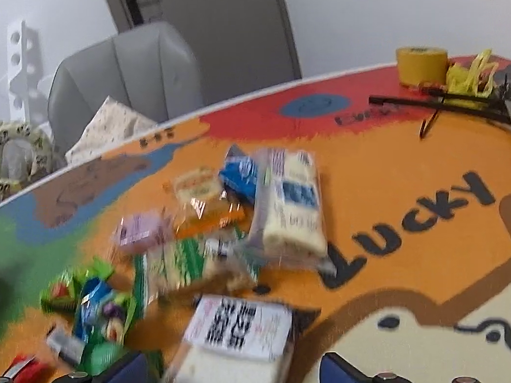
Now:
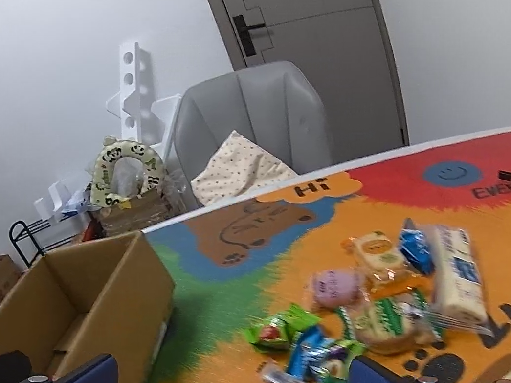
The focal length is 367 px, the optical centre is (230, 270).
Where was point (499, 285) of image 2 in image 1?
[354, 212]
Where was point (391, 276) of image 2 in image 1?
[200, 209]
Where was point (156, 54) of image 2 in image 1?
[43, 31]
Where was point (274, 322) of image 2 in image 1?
[63, 278]
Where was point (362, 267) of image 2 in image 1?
[174, 206]
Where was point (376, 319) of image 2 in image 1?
[174, 263]
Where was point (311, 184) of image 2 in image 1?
[157, 135]
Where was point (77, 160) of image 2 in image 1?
out of view
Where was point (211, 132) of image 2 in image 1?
[85, 101]
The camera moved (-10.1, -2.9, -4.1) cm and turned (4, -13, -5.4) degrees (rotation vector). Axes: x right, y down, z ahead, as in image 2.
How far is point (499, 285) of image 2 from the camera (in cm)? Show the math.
Match in image 1: (354, 212)
Lens distortion: too large to triangulate
Estimated depth ≈ 27.6 cm
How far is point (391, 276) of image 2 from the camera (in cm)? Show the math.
Match in image 1: (200, 209)
Lens distortion: too large to triangulate
Estimated depth ≈ 30.5 cm
